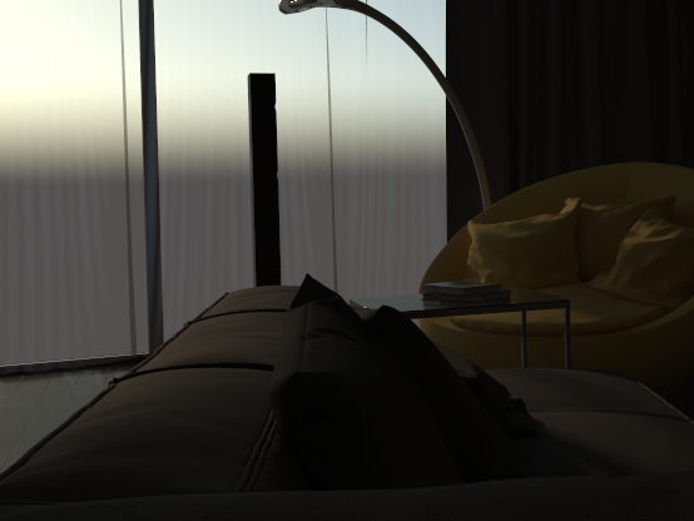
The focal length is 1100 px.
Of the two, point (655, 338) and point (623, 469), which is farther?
point (655, 338)

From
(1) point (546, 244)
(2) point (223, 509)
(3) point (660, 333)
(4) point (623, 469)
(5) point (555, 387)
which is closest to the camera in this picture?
(2) point (223, 509)

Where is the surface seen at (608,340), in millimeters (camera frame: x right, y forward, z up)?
(986, 4143, -311)

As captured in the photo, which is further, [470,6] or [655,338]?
[470,6]

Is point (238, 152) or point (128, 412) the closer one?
point (128, 412)

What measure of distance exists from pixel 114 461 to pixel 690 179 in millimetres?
4151

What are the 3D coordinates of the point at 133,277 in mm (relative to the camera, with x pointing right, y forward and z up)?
(-1107, 6274, -81)

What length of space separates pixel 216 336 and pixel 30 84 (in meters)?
4.35

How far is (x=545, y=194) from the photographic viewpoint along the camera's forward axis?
5.28 meters

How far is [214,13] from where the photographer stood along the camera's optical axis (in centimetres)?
632

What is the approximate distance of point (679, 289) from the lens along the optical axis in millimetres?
4337

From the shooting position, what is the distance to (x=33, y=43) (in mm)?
6028

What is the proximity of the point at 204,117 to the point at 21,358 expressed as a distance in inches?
60.9

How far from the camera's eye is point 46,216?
6.15 meters

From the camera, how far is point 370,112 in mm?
6566

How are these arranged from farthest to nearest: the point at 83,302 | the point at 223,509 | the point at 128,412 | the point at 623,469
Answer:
the point at 83,302
the point at 623,469
the point at 128,412
the point at 223,509

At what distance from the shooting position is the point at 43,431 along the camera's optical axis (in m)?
4.70

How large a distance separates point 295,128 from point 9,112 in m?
1.43

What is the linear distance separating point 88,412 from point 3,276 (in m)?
4.82

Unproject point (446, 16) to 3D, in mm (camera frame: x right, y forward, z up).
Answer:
(552, 6212, 1380)

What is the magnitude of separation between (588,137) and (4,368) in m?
3.39

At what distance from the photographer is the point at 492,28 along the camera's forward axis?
6293 mm

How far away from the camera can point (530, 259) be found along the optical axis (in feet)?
15.7
